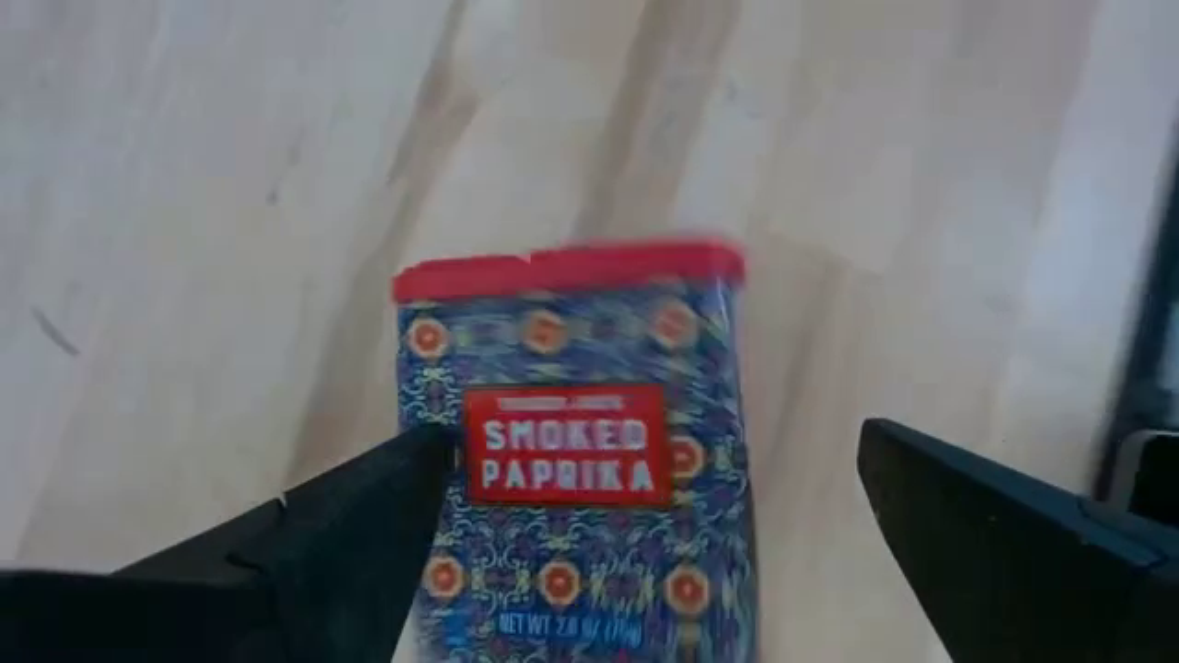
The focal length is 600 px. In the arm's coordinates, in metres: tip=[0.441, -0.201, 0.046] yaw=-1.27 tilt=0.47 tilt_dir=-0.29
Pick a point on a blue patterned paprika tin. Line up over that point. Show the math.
Blue patterned paprika tin: pixel (573, 459)
Spot straight below the gripper: (649, 441)
Error right in the image ≈ -0.014 m
Error up in the image ≈ -0.002 m
Image right, in the arm's axes = (cos(yaw), sin(yaw)) = (cos(-1.27), sin(-1.27)) = (0.296, -0.955)
Image up, in the arm's axes = (-sin(yaw), cos(yaw)) = (0.955, 0.296)
Move = error right × image right + error up × image up = -0.014 × (0.296, -0.955) + (-0.002) × (0.955, 0.296) = (-0.006, 0.013) m
New position = tip + move = (0.441, -0.201) + (-0.006, 0.013) = (0.435, -0.188) m
Length of the move = √((-0.006)² + 0.013²) = 0.014 m
Lined up before the move (within 0.02 m)? 0.014 < 0.02, so yes
